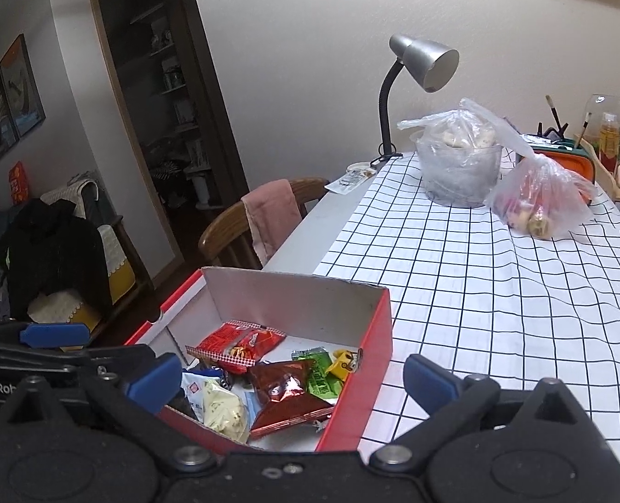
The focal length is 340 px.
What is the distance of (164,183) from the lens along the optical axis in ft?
10.869

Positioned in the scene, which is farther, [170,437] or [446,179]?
[446,179]

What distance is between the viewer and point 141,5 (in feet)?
7.444

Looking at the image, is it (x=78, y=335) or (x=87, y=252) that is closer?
(x=78, y=335)

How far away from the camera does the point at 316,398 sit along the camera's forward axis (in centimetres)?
32.0

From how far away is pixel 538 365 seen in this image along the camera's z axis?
340mm

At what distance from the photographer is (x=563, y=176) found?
49.1cm

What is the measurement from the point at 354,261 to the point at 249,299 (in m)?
0.223

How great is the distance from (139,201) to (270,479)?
7.464 ft

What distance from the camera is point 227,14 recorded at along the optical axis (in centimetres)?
102.1

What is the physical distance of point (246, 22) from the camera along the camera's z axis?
1.023 m

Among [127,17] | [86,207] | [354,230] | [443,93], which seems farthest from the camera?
[127,17]

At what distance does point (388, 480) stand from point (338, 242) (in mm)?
640

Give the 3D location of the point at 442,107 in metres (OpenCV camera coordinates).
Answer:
(0.423, -0.464, 0.964)

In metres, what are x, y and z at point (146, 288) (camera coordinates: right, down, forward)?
(-1.026, 0.222, 1.962)

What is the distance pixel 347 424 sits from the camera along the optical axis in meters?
0.276

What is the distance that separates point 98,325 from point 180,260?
85.5cm

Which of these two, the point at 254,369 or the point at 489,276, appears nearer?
the point at 254,369

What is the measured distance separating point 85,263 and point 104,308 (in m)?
0.269

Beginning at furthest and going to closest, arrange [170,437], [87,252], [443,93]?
[87,252], [443,93], [170,437]

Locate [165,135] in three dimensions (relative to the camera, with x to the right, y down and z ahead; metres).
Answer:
(-1.560, -1.303, 3.370)

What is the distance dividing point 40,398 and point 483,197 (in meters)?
0.795

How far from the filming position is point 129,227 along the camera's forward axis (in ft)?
6.338
